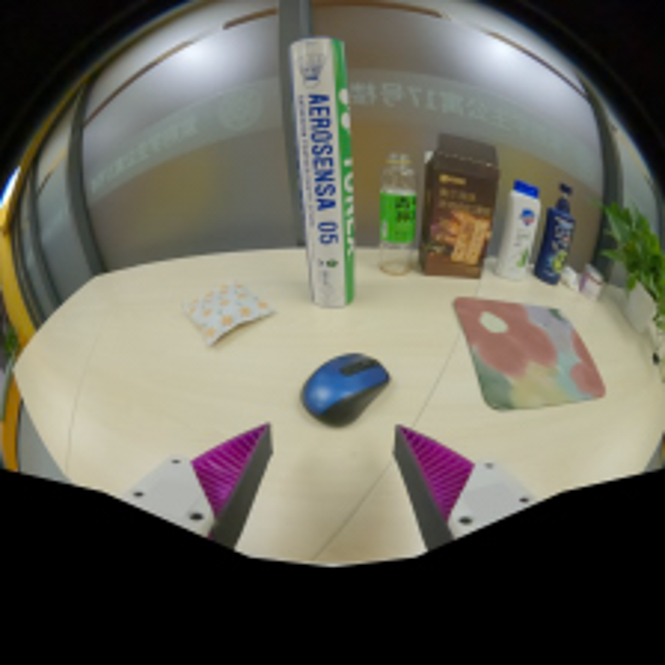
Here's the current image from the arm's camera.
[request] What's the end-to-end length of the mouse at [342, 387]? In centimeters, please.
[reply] 7.8 centimeters.
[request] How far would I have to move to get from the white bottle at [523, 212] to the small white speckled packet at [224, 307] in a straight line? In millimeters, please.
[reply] 533 millimeters.
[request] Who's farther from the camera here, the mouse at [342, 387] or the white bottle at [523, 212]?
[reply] The white bottle.
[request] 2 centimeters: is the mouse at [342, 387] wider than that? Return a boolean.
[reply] True
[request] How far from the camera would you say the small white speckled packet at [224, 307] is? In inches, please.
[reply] 13.7 inches.
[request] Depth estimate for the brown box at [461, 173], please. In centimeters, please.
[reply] 30.7 centimeters.
